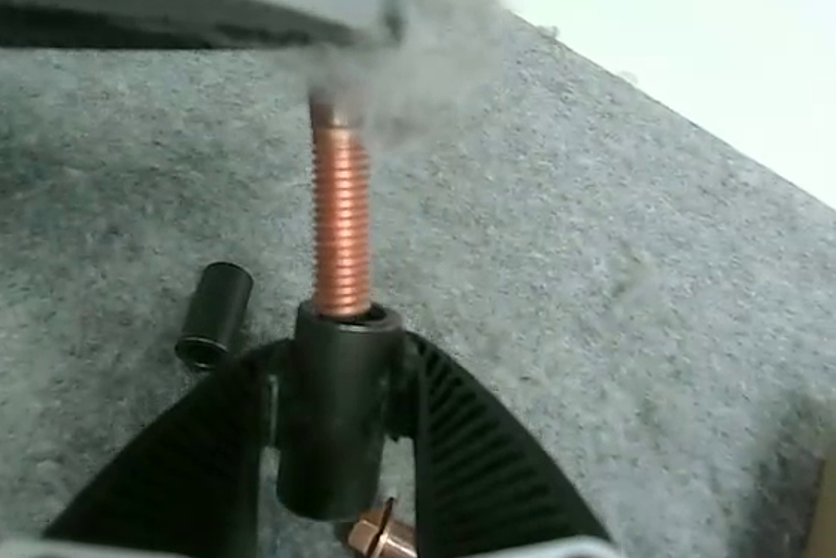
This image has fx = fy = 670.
Operator: What's the distance from my viewpoint to the loose bolt? Report lengths in metres.
Robot: 0.176
Operator: To pick up the spare black sleeve, how wide is it across? Report lengths in metres.
Robot: 0.018
Operator: From end to end, how long is the spare black sleeve? Report lengths in metres.
Robot: 0.037
Operator: Estimate the distance between the camera and the spare black sleeve. Report lengths in metres.
Robot: 0.211
